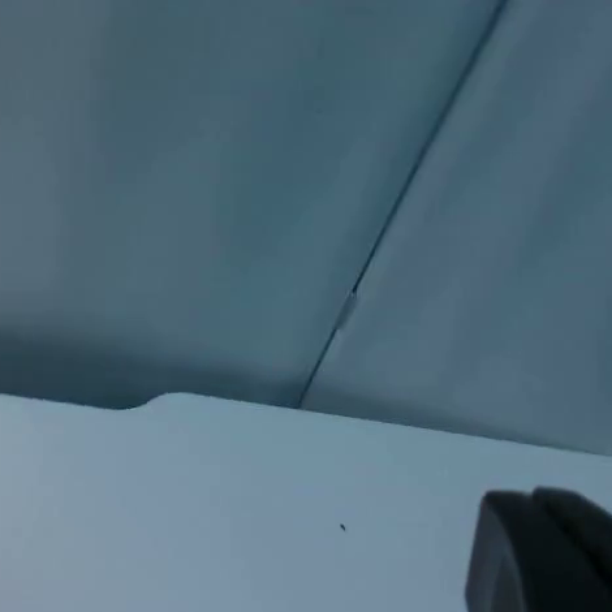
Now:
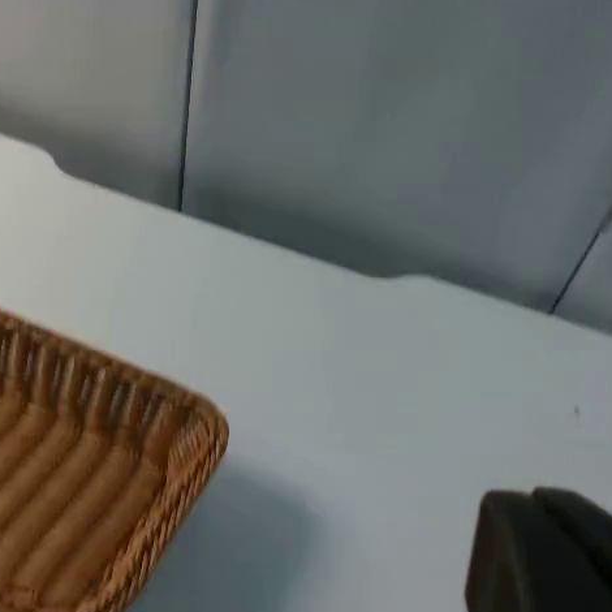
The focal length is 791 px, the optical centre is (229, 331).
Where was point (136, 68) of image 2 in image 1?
out of view
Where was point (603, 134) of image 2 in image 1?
[325, 253]
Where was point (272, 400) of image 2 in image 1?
out of view
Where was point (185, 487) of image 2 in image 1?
out of view
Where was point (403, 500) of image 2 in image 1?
out of view
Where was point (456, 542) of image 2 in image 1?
out of view
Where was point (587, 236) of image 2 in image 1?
[326, 333]
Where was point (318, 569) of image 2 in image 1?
out of view
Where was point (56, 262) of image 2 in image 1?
out of view
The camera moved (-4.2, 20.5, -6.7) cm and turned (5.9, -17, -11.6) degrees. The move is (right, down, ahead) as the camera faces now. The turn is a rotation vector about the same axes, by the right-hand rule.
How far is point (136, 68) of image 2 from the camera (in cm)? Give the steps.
Same point in image 1: out of view, so can't triangulate
Depth ≈ 81.8 cm
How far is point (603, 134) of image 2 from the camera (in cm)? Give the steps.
Same point in image 1: (325, 253)
Lens distortion: small
Corrected for the turn = (325, 253) rotated by (-5.9, 17, 11.6) degrees = (584, 379)
Parallax in y = 379 - 134 = 245 px
Pixels from centre = 379 - 331 = 48 px
Depth = (focal length · move down - pixels from centre · move ahead) / parallax = (791 · 20.5 - 48 · (-6.7)) / 245 = (16215.5 - (-321.6)) / 245 = 16537.1 / 245 = 67.5 cm
